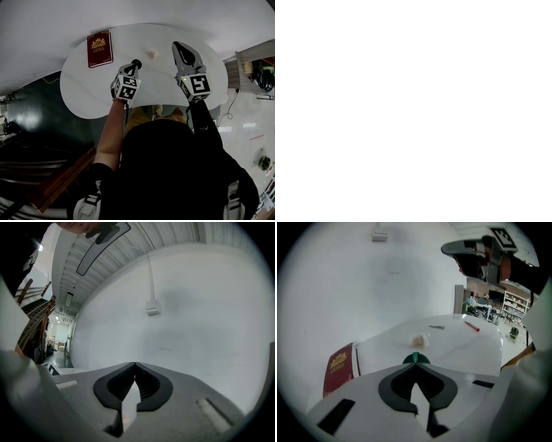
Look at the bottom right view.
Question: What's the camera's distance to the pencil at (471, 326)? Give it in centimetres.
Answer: 31 centimeters.

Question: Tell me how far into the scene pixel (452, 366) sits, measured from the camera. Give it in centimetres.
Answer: 16 centimeters.

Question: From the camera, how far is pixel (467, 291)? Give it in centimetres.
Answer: 86 centimeters.

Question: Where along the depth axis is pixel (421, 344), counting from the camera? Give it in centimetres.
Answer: 25 centimeters.

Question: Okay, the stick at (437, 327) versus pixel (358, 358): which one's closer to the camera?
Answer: Pixel (358, 358).

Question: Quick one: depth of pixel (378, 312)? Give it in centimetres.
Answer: 32 centimeters.

